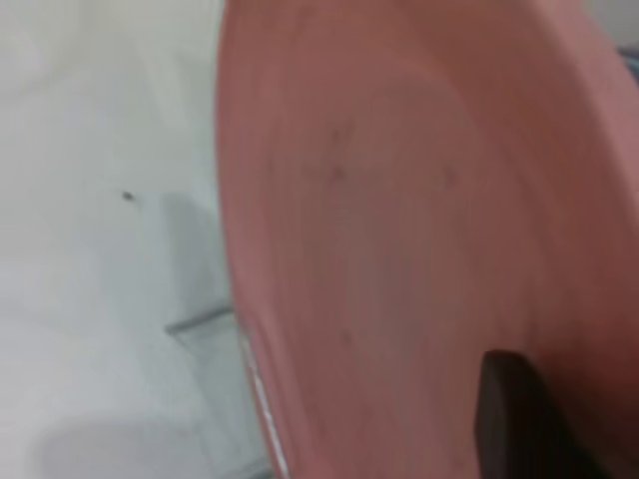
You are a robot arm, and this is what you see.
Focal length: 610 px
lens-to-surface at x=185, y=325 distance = 0.33 m
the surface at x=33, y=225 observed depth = 0.31 m
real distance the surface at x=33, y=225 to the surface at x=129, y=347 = 0.08 m
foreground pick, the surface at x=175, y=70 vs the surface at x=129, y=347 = the surface at x=129, y=347
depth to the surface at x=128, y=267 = 0.32 m
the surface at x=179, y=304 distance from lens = 0.33 m
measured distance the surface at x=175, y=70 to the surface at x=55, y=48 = 0.07 m
